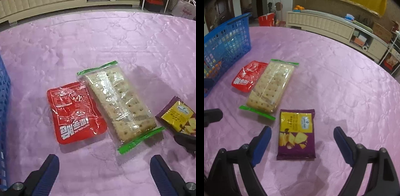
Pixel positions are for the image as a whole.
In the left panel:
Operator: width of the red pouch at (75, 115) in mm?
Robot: Approximately 55 mm.
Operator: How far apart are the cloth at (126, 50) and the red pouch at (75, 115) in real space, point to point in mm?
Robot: Approximately 156 mm.
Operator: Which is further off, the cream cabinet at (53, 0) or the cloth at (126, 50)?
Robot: The cream cabinet.
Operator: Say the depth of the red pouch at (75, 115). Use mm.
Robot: Approximately 174 mm.
